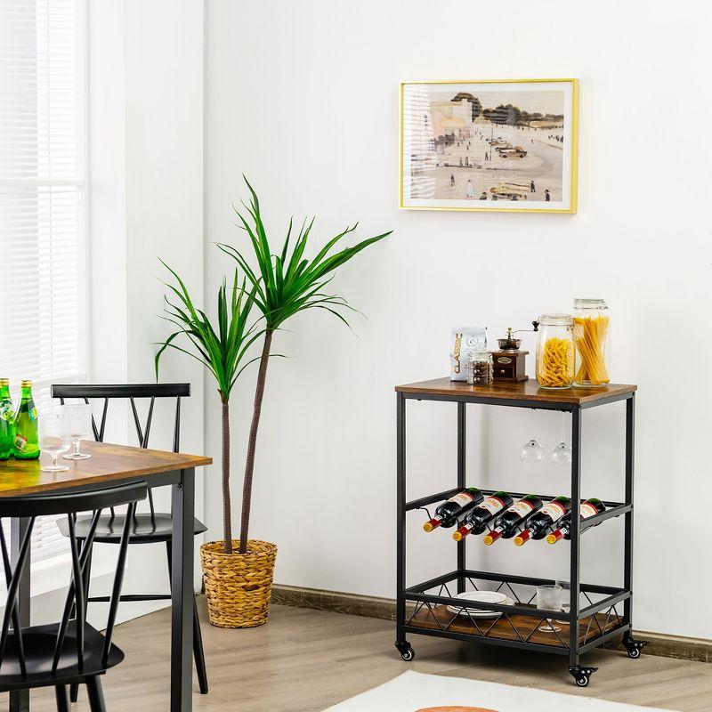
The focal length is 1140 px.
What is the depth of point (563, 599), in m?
3.980
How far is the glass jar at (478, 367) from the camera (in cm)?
393.6
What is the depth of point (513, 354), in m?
3.936
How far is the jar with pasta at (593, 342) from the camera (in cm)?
383.8
